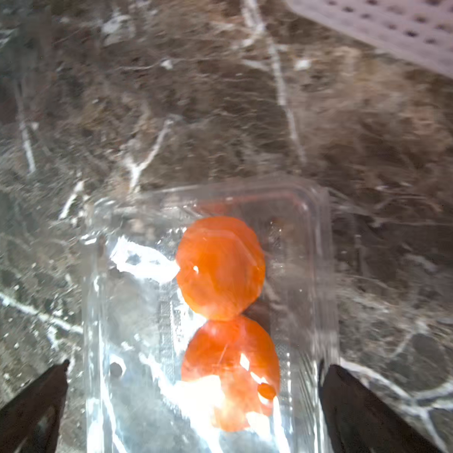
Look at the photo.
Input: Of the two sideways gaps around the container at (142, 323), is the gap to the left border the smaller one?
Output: yes
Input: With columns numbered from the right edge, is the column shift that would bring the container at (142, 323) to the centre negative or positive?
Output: negative
